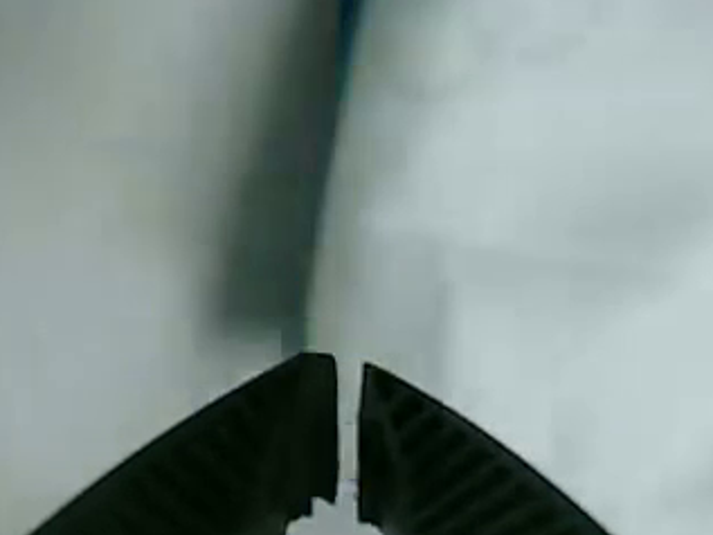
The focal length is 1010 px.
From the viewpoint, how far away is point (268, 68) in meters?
0.224

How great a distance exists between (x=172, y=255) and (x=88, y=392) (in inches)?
1.41

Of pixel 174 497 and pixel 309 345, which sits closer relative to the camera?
pixel 174 497

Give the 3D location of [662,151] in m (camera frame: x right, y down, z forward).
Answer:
(0.070, -0.026, 0.228)

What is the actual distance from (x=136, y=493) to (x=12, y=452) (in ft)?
0.445

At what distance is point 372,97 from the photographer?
0.715 feet

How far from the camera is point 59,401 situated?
229 millimetres

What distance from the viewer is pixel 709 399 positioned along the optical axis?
0.236 meters

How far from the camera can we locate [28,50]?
0.222 m

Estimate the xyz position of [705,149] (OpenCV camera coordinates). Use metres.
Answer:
(0.080, -0.027, 0.229)

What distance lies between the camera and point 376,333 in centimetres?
22.3

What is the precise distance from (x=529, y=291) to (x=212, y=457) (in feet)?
0.419

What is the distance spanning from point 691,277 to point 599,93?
0.157 feet

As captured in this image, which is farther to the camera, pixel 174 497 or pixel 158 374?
pixel 158 374

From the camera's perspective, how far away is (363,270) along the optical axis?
0.222 metres

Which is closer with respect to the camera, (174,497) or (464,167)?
(174,497)

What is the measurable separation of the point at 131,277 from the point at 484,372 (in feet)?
0.267

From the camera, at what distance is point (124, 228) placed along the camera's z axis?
0.741 feet

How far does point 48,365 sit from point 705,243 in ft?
0.495

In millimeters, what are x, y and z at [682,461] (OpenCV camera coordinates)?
(76, 46, 236)

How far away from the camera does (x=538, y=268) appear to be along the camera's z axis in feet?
0.748
